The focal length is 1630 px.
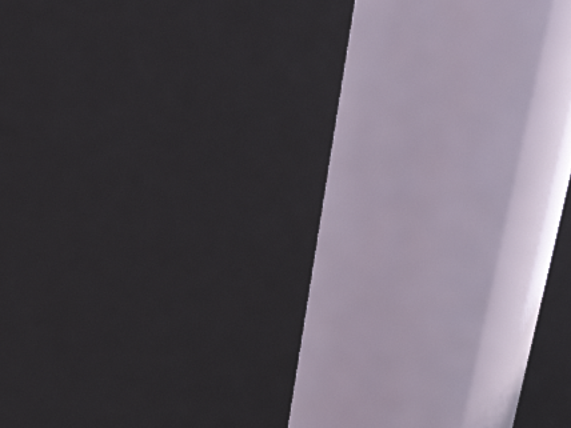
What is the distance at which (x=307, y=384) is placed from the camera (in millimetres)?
525

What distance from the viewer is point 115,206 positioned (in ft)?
2.524

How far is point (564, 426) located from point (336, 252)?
0.189m

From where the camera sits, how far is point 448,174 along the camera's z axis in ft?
1.539

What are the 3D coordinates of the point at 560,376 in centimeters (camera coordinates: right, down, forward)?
(10.8, 6.4, 64.4)

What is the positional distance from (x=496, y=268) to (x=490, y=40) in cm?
7.2

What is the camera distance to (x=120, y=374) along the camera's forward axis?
787 mm

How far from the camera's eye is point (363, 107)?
1.568 feet

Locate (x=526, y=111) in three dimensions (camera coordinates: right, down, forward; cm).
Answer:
(6.8, -2.9, 46.3)

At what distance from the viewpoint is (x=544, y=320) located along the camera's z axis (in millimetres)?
643

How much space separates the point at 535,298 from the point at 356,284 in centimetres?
5.8

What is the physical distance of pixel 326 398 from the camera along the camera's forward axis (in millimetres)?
515

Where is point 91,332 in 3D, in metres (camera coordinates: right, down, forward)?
(-0.095, 0.058, 0.794)

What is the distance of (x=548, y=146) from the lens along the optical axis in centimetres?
47.5

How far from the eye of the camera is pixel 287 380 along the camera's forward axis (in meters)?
0.726
